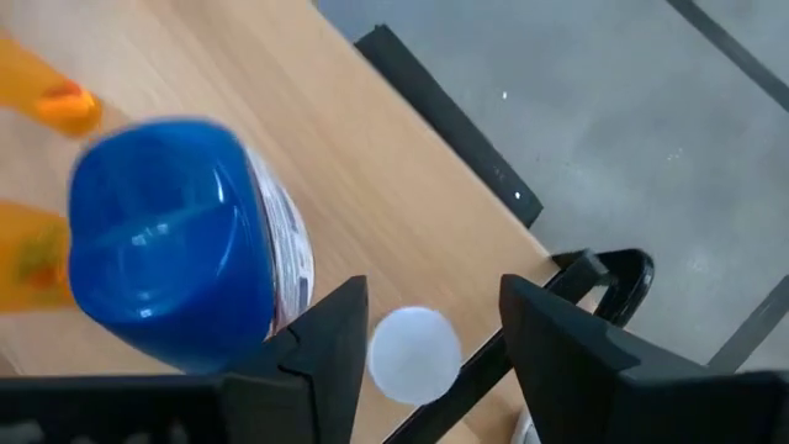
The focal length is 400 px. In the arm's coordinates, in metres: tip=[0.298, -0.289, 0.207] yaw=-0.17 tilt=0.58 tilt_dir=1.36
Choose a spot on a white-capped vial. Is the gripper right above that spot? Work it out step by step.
White-capped vial: at (413, 352)
Where the gripper would land: (422, 298)
Error right in the image ≈ -0.007 m
Error up in the image ≈ -0.016 m
Image right, in the arm's axes = (cos(yaw), sin(yaw)) = (cos(-0.17), sin(-0.17)) = (0.986, -0.169)
Image up, in the arm's axes = (-sin(yaw), cos(yaw)) = (0.169, 0.986)
Move = error right × image right + error up × image up = -0.007 × (0.986, -0.169) + (-0.016) × (0.169, 0.986) = (-0.010, -0.015) m
New position = tip + move = (0.298, -0.289) + (-0.010, -0.015) = (0.288, -0.304) m
Length of the move = √((-0.010)² + (-0.015)²) = 0.018 m
Lined up (within 0.02 m)? 0.018 < 0.02, so yes
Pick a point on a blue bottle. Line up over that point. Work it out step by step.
Blue bottle: at (167, 241)
Where the gripper would land: (422, 298)
Error right in the image ≈ -0.060 m
Error up in the image ≈ 0.009 m
Image right, in the arm's axes = (cos(yaw), sin(yaw)) = (cos(-0.17), sin(-0.17)) = (0.986, -0.169)
Image up, in the arm's axes = (-sin(yaw), cos(yaw)) = (0.169, 0.986)
Move = error right × image right + error up × image up = -0.060 × (0.986, -0.169) + 0.009 × (0.169, 0.986) = (-0.058, 0.019) m
New position = tip + move = (0.298, -0.289) + (-0.058, 0.019) = (0.240, -0.270) m
Length of the move = √((-0.058)² + 0.019²) = 0.061 m
Already lined up (within 0.02 m)? 0.061 ≥ 0.02, so no
